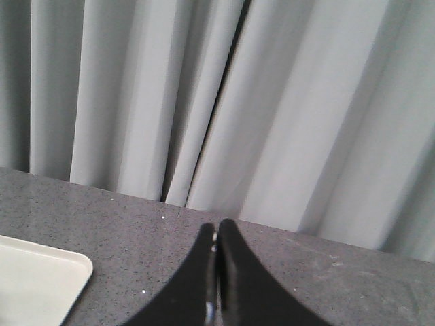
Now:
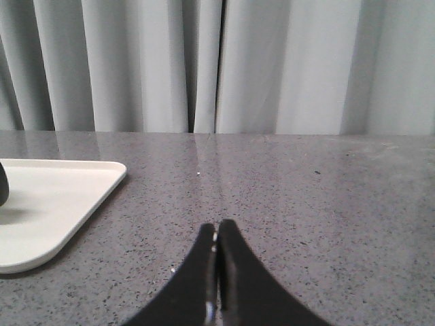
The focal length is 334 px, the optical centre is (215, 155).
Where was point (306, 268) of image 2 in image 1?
out of view
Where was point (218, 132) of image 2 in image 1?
[188, 206]
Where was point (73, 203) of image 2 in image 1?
[37, 313]
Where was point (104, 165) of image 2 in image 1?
[72, 255]
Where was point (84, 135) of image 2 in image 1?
[58, 188]
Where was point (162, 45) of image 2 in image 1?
[152, 123]
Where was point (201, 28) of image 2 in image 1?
[192, 118]
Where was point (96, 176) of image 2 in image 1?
[63, 269]
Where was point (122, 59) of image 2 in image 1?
[110, 121]
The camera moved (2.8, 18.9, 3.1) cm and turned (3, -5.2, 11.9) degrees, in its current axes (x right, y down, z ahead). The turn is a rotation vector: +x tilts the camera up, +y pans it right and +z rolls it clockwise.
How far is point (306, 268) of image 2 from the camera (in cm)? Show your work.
In image 1: out of view, so can't triangulate
Depth ≈ 26.8 cm
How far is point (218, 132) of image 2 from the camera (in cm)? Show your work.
In image 1: (188, 206)
Lens distortion: small
Corrected for the turn = (188, 206) rotated by (-3, 5.2, -11.9) degrees = (231, 225)
Shift in y = 225 - 132 = 93 px
Pixels from centre = 225 - 155 = 70 px
Depth = (focal length × move down - pixels from centre × move ahead) / shift = (334 × 18.9 - 70 × 3.1) / 93 = (6312.6 - 217) / 93 = 6095.6 / 93 = 65.5 cm
